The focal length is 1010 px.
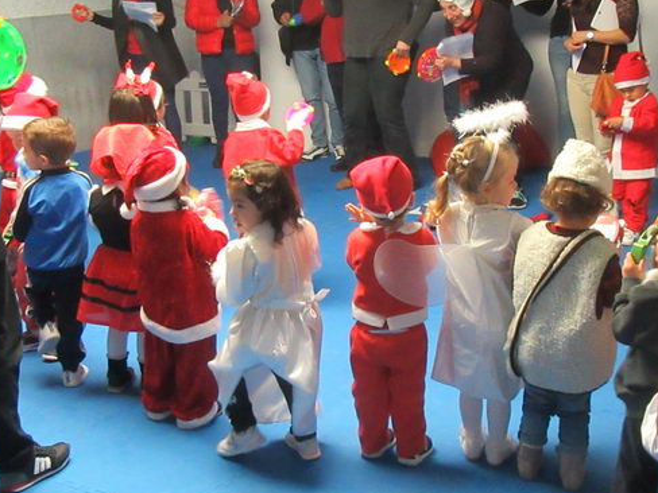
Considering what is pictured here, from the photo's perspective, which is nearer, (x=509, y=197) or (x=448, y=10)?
(x=509, y=197)

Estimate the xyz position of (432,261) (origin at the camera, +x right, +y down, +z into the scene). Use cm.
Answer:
(31, 5, 306)

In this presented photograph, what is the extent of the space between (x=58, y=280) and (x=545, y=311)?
1.97 m

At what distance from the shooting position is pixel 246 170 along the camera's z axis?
10.1ft

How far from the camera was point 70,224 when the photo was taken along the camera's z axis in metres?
3.83

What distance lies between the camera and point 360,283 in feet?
10.3

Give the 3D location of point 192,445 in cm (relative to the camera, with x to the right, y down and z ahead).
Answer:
(-47, 68, 349)

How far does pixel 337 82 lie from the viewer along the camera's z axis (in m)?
7.46

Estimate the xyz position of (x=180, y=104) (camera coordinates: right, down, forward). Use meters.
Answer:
(-1.26, -1.20, 8.55)

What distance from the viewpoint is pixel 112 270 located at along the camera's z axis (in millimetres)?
3757

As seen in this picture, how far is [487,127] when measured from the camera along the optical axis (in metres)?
3.46

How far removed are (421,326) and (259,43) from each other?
5.40 meters

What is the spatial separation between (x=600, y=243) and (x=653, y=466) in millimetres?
636

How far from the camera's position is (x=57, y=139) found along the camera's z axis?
3.75 meters

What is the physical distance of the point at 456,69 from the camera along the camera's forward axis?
6.47m

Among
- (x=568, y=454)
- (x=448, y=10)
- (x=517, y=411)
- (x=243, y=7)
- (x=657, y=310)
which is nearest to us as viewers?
(x=657, y=310)

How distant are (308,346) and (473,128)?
93 centimetres

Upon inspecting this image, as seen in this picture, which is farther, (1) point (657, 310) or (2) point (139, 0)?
(2) point (139, 0)

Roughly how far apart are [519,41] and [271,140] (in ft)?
10.0

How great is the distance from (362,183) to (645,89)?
9.21ft

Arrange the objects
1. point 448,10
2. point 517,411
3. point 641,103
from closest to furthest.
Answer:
point 517,411 → point 641,103 → point 448,10

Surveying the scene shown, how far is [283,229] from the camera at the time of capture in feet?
10.4

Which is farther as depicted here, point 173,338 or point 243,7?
point 243,7
